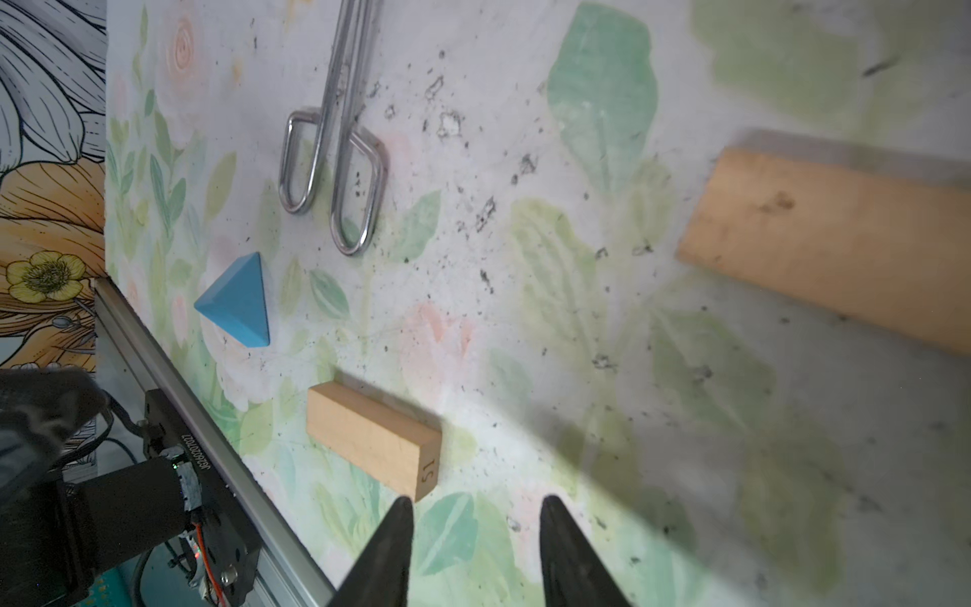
EE-frame delta to the light blue block = left 5.5 inches, then up 0.3 inches, then forward 4.8 inches
